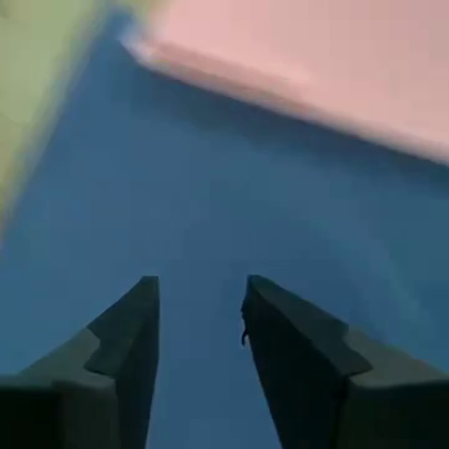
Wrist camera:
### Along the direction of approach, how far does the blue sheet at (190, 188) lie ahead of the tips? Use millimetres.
It's 44 millimetres.

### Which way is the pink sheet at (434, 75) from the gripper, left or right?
My answer: right.

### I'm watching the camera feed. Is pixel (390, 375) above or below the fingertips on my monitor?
In the picture, pixel (390, 375) is below the fingertips.

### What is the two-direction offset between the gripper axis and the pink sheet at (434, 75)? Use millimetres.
It's 67 millimetres right and 56 millimetres up.

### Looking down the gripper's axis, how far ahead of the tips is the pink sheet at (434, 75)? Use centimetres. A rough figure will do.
About 3 centimetres along the axis.

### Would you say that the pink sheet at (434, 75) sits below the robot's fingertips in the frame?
No.

